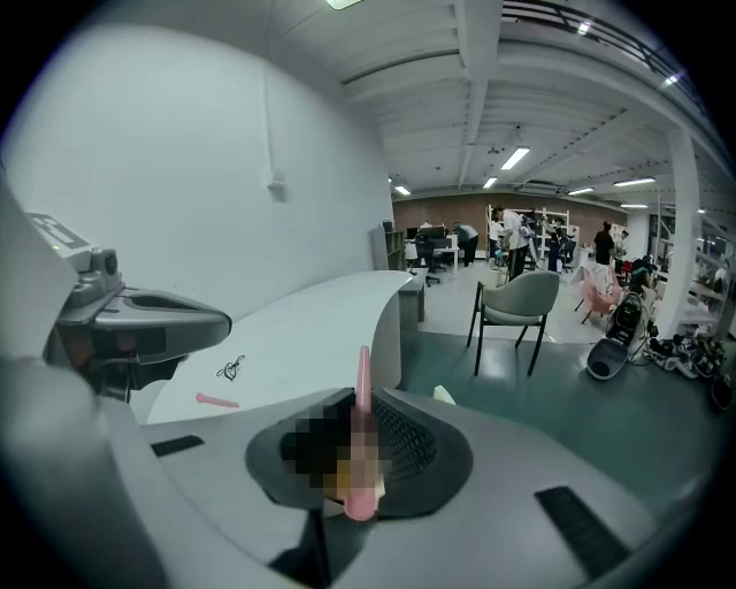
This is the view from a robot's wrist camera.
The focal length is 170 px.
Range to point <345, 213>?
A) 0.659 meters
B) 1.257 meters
B
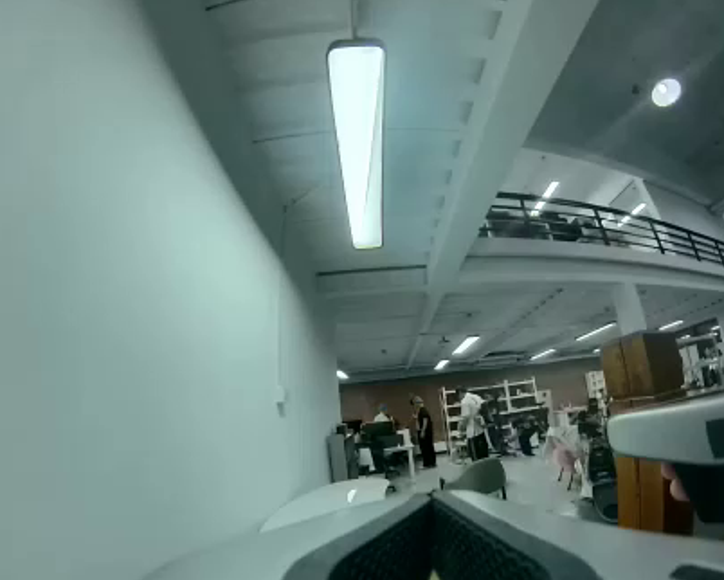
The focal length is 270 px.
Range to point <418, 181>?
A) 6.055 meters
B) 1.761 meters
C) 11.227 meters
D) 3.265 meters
B
